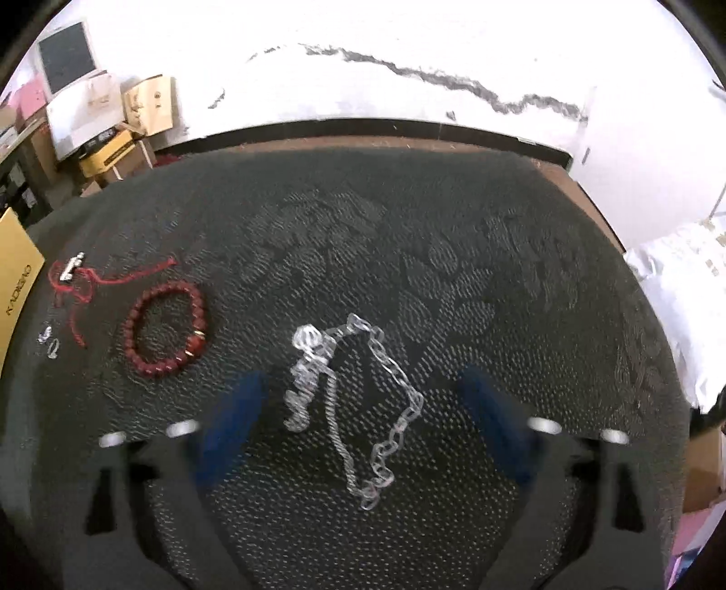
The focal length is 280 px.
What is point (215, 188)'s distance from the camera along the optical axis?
0.706ft

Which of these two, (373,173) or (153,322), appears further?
(373,173)

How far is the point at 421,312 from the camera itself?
0.460ft

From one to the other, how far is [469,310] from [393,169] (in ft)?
0.48

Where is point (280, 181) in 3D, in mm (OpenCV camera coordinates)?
(-72, -99, 214)

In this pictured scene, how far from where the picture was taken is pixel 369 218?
18.3cm

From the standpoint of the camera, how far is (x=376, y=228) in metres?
0.18

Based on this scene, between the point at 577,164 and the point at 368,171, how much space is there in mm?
1583

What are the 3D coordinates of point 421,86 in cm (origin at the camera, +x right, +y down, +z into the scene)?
(26.7, -99.6, 101.8)

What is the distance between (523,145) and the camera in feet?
3.82

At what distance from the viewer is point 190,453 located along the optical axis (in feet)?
0.18

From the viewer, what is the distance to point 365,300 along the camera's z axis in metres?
0.14

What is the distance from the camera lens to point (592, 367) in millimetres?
117

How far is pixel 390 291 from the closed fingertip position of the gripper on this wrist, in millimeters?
46

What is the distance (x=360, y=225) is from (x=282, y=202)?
6.6 centimetres

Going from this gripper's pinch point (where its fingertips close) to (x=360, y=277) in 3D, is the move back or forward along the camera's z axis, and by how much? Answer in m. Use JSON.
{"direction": "forward", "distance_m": 0.024}

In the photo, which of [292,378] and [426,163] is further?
[426,163]

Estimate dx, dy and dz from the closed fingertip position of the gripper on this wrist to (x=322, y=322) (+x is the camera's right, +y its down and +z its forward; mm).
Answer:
(-22, -25, 8)

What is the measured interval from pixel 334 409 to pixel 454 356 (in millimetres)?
61

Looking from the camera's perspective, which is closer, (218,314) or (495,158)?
(218,314)

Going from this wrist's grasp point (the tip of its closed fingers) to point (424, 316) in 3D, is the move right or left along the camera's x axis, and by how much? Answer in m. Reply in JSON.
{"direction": "right", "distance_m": 0.029}

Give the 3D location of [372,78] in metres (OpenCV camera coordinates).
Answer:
(0.035, -1.021, 1.001)

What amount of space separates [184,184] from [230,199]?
0.278 feet

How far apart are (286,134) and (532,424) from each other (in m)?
1.54

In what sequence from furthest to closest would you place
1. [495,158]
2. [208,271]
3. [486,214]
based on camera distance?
1. [495,158]
2. [486,214]
3. [208,271]

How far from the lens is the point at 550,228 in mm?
184

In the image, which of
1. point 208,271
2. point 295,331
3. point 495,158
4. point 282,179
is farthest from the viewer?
point 495,158
